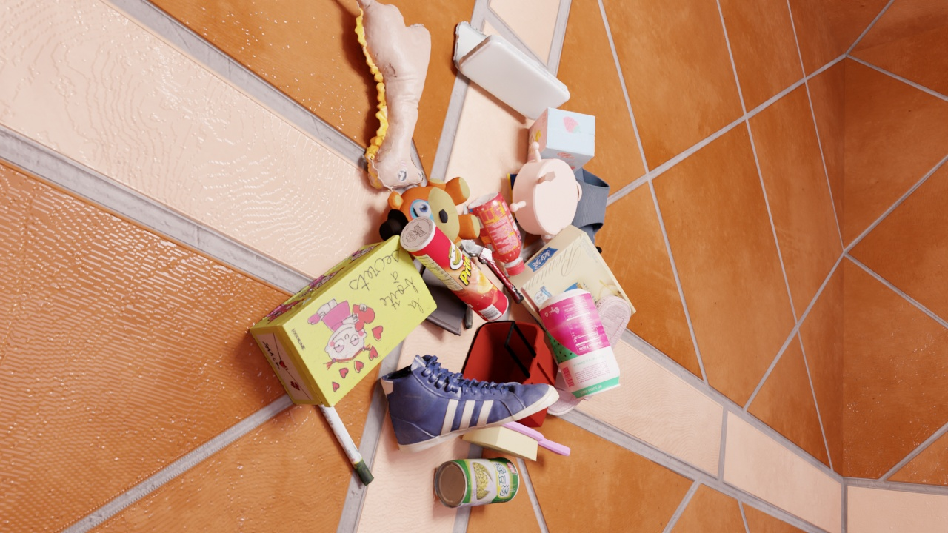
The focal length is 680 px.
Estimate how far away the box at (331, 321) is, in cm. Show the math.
Edges: (278, 377), (419, 273)
True size ≈ 22.4 cm
Size in pixels = √((419 − 278)² + (377 − 273)²) = 175 px
Distance from the camera = focal length × true size ÷ size in pixels = 680 × 22.4 ÷ 175 = 87.0 cm
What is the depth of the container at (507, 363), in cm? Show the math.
Edges: (529, 323), (529, 426)
True size ≈ 15.9 cm
Size in pixels = 426 − 323 = 103 px
Distance from the camera = focal length × true size ÷ size in pixels = 680 × 15.9 ÷ 103 = 105.0 cm
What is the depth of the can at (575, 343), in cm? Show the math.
Edges: (564, 291), (599, 392)
True size ≈ 17.2 cm
Size in pixels = √((599 − 564)² + (392 − 291)²) = 107 px
Distance from the camera = focal length × true size ÷ size in pixels = 680 × 17.2 ÷ 107 = 109.3 cm
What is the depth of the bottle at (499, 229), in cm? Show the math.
Edges: (483, 195), (517, 274)
True size ≈ 14.1 cm
Size in pixels = √((517 − 483)² + (274 − 195)²) = 86 px
Distance from the camera = focal length × true size ÷ size in pixels = 680 × 14.1 ÷ 86 = 111.5 cm
